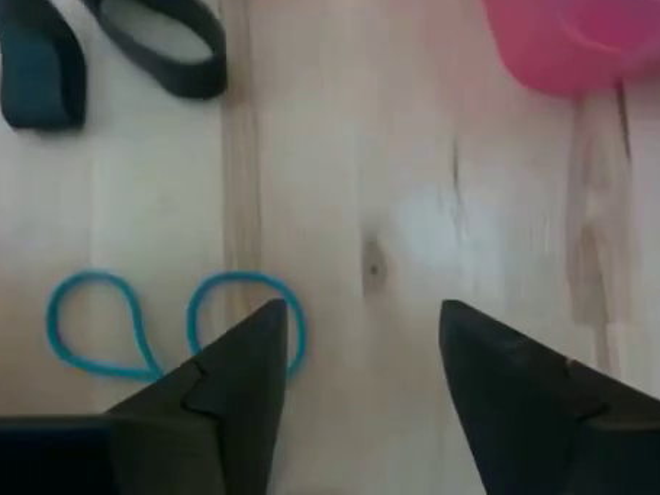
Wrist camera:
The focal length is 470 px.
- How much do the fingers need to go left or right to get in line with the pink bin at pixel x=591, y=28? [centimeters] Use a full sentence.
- I need to move sideways to line up with the pink bin at pixel x=591, y=28, and the move is 4.8cm right.
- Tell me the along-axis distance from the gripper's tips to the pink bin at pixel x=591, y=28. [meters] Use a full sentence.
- The approach depth from the fingertips to the pink bin at pixel x=591, y=28 is about 0.015m.
